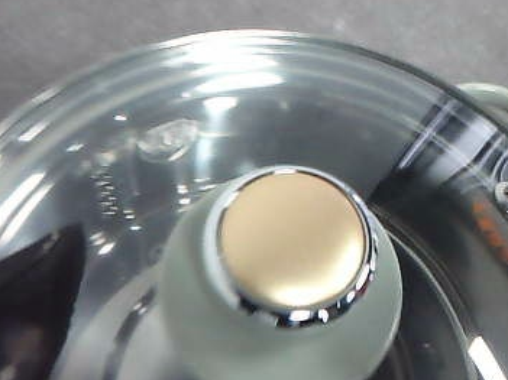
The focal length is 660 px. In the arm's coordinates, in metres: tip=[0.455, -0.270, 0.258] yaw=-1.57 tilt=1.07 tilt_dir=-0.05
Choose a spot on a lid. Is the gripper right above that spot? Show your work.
Lid: pixel (148, 136)
Spot straight below the gripper: (293, 325)
Gap right in the picture ≈ -0.057 m
Gap up in the picture ≈ 0.099 m
Picture right, in the arm's axes = (cos(yaw), sin(yaw)) = (cos(-1.57), sin(-1.57)) = (0.001, -1.000)
Picture up, in the arm's axes = (-sin(yaw), cos(yaw)) = (1.000, 0.001)
Move = gap right × picture right + gap up × picture up = -0.057 × (0.001, -1.000) + 0.099 × (1.000, 0.001) = (0.099, 0.057) m
Goal = tip + move = (0.455, -0.270) + (0.099, 0.057) = (0.554, -0.213) m
Length of the move = √(0.099² + 0.057²) = 0.114 m
Lined up (within 0.02 m)? 0.114 ≥ 0.02, so no
